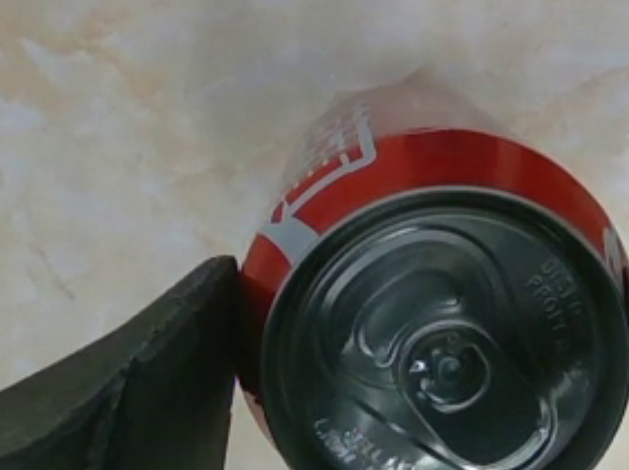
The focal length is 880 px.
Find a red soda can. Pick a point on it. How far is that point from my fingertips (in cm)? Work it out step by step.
Where the fingertips would meet: at (442, 286), depth ≈ 14.9 cm
Red soda can: at (437, 372), depth ≈ 12.8 cm
Forward = object depth − fingertip depth = 12.8 − 14.9 = -2.1 cm
Right of the fingertips ≈ -0.1 cm
Down from the fingertips ≈ 1.0 cm
Distance = √(forward² + right² + down²) = √((-2.1)² + (-0.1)² + 1.0²) = 2.3 cm
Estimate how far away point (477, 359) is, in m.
0.13
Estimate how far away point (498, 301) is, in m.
0.13
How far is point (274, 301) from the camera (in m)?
0.12
